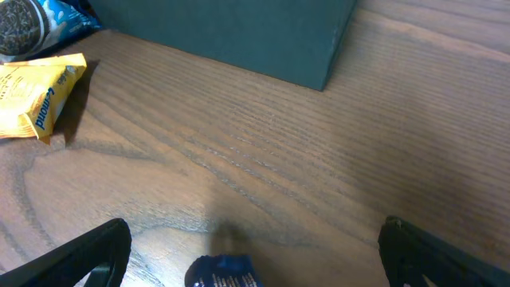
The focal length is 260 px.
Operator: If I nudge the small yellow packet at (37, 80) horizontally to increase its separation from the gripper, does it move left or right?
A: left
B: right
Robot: A
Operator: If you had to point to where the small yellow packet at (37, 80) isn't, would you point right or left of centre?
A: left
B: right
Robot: B
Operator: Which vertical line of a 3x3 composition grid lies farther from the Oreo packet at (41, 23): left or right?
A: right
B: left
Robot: A
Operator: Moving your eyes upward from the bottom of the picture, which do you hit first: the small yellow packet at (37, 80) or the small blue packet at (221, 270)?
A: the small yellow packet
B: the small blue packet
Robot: B
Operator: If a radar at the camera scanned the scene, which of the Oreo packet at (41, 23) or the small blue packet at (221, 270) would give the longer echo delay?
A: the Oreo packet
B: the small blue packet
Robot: A
